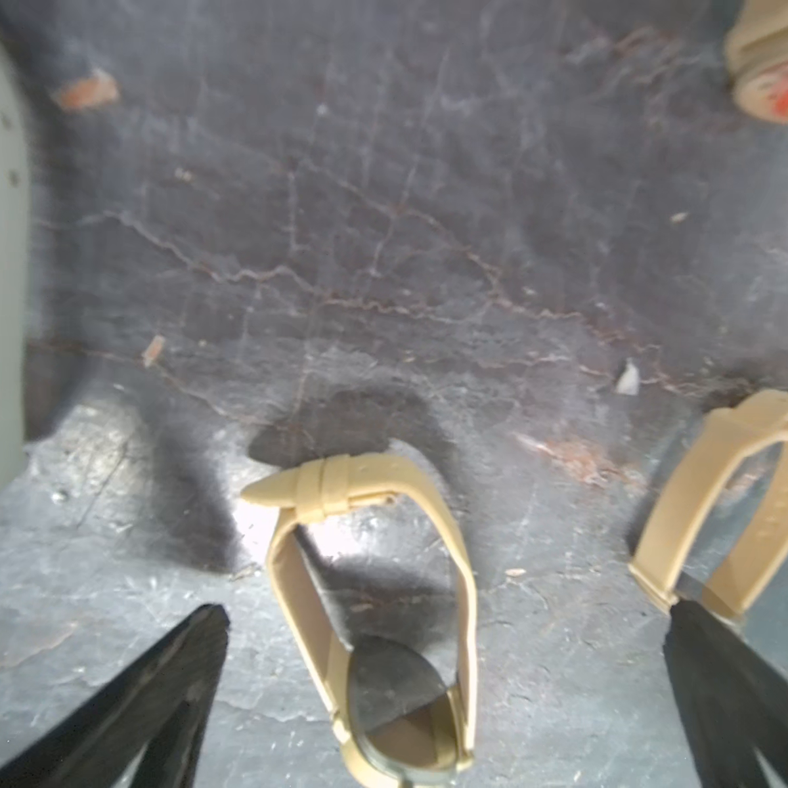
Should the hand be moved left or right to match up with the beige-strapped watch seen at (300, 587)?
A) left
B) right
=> A
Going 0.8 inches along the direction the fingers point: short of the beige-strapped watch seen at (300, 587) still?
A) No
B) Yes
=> A
